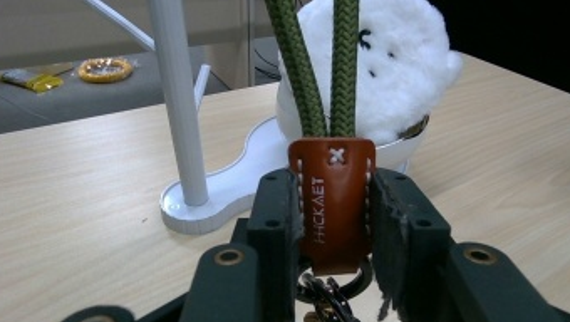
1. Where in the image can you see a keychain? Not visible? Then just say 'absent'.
(332, 200)
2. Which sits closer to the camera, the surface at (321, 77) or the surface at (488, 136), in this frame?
The surface at (321, 77)
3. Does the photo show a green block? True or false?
False
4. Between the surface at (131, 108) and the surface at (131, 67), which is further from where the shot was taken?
The surface at (131, 67)
